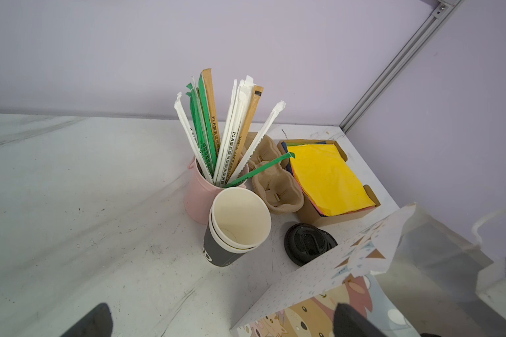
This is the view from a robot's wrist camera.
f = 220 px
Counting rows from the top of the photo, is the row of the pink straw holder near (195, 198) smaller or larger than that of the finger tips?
smaller
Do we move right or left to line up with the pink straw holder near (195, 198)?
left
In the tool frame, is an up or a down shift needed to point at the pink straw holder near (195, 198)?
down
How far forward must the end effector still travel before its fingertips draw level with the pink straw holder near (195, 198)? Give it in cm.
~27.6 centimetres
